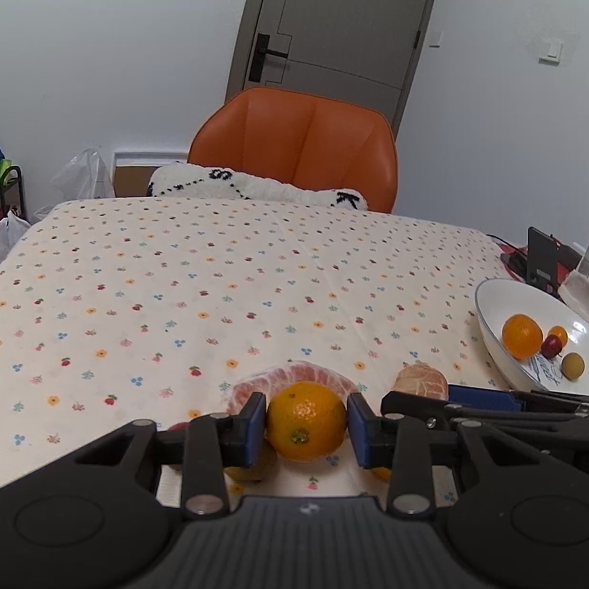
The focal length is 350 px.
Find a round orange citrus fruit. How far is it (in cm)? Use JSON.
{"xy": [306, 422], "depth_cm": 13.6}
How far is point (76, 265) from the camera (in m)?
0.271
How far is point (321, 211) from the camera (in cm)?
49.0
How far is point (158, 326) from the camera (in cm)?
23.6
